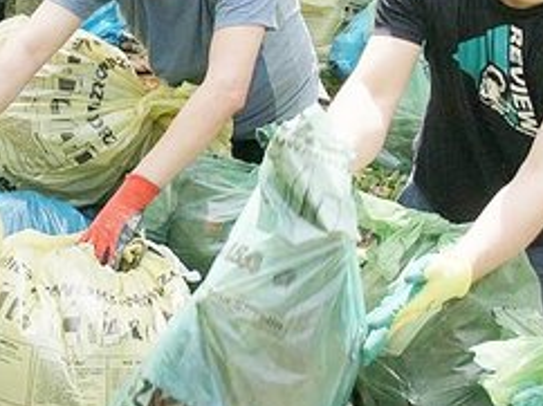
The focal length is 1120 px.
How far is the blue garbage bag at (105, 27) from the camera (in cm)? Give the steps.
Edges: (94, 10), (126, 43)
Physical size: about 14.0 cm
Apparent size = sqrt((126 - 94)^2 + (43 - 10)^2) = 46 px
Distance from the camera = focal length * physical size / apparent size = 1120 * 14.0 / 46 = 340.9 cm
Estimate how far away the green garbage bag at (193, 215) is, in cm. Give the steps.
Edges: (255, 163), (189, 270)
Physical size: about 27.5 cm
Apparent size = sqrt((255 - 189)^2 + (270 - 163)^2) = 126 px
Distance from the camera = focal length * physical size / apparent size = 1120 * 27.5 / 126 = 244.4 cm
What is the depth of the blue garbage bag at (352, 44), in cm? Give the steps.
Edges: (375, 0), (336, 76)
Physical size: about 33.3 cm
Apparent size = sqrt((375 - 336)^2 + (76 - 0)^2) = 85 px
Distance from the camera = focal length * physical size / apparent size = 1120 * 33.3 / 85 = 438.8 cm
